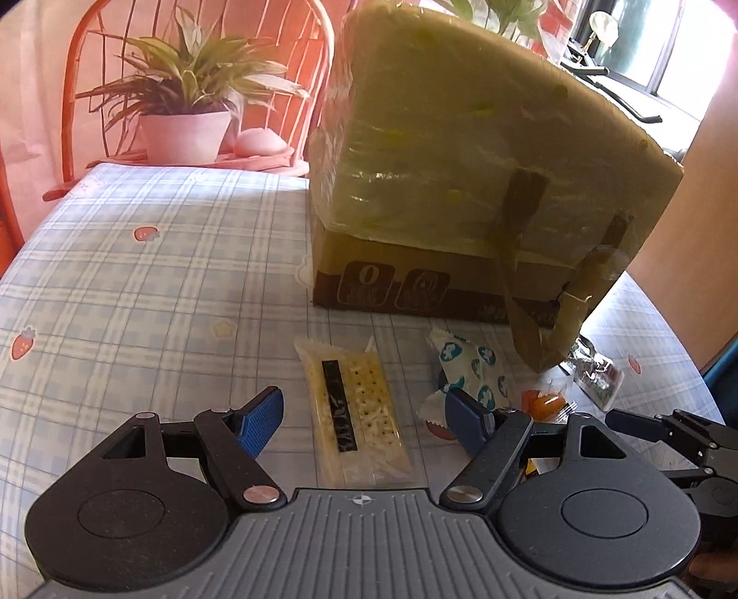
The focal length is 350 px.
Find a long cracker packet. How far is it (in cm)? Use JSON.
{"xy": [352, 409], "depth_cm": 19.1}
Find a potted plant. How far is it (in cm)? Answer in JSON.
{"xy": [184, 106], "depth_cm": 37.3}
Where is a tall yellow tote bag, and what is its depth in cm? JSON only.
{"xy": [442, 138], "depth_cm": 16.8}
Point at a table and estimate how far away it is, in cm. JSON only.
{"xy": [138, 286], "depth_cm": 23.3}
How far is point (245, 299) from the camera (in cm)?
25.3
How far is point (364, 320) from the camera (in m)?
0.268
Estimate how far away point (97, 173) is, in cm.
33.7
